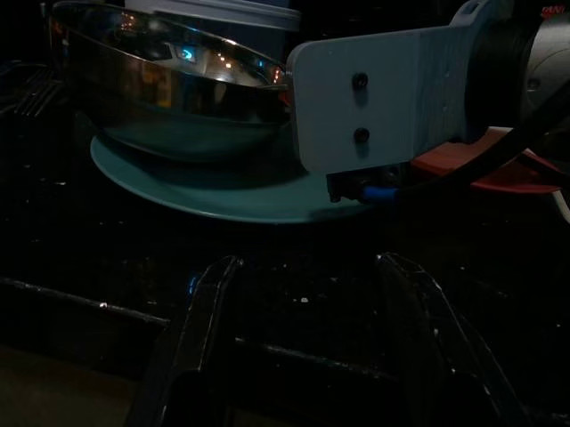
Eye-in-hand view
### Report the depth value at pixel <204, 105>.
a: 418 mm
b: 195 mm
b

### Report the depth value at the bowl at pixel <168, 81>.
a: 125 mm
b: 187 mm
c: 84 mm
b

### Report the depth value at pixel <133, 38>.
a: 278 mm
b: 168 mm
a

### Report the depth value at pixel <100, 305>.
a: 143 mm
b: 78 mm
a

### Report the depth value at pixel <153, 280>.
a: 294 mm
b: 545 mm
c: 158 mm
c

### Report the depth value at pixel <183, 175>.
a: 85 mm
b: 246 mm
c: 121 mm
d: 173 mm
b

### How much farther off is pixel <213, 46> than pixel <284, 291>?
a: 241 mm
b: 156 mm
b

